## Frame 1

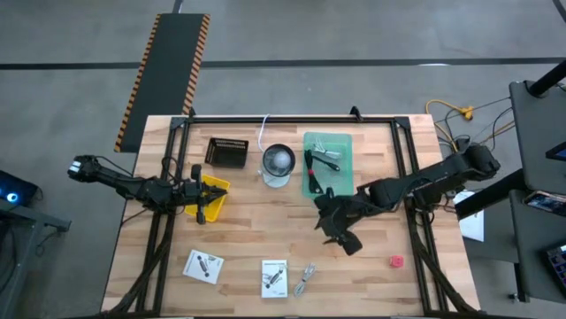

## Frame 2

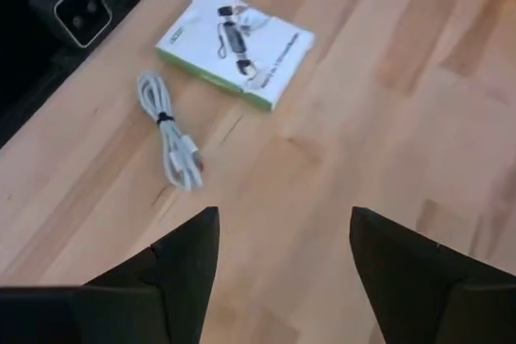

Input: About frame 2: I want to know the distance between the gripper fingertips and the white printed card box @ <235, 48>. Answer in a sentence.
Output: The Euclidean distance from the gripper fingertips to the white printed card box @ <235, 48> is 0.202 m.
